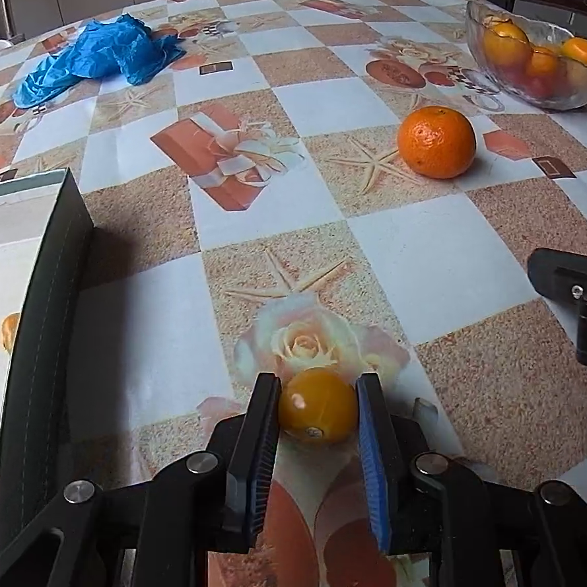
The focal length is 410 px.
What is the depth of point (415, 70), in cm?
27.5
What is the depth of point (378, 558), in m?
0.097
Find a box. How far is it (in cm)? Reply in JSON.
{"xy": [47, 306], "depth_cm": 12.0}
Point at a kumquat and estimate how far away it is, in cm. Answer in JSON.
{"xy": [319, 415], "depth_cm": 10.6}
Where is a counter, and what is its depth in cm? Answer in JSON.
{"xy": [446, 252], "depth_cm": 16.5}
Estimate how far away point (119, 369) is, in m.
0.131
